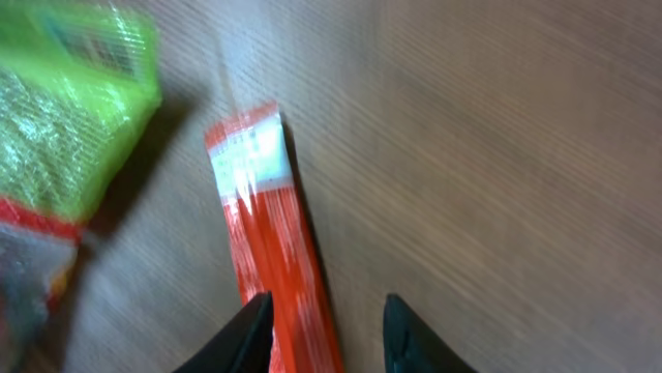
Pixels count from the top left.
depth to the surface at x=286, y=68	138 millimeters.
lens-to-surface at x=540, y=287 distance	117 millimeters.
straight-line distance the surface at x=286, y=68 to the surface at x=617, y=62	126 millimeters.
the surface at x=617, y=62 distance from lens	124 millimeters.
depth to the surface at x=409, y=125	129 millimeters.
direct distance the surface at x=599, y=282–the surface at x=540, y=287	20 millimeters.
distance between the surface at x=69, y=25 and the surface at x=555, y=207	186 millimeters.
